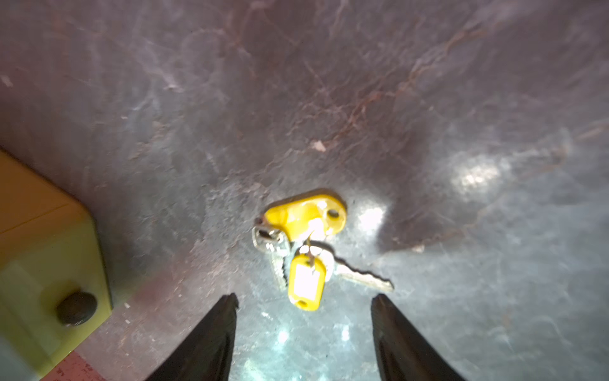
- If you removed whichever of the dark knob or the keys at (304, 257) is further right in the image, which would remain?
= the dark knob
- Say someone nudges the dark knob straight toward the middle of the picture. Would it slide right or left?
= right
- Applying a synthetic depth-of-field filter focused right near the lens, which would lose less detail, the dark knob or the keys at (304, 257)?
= the keys
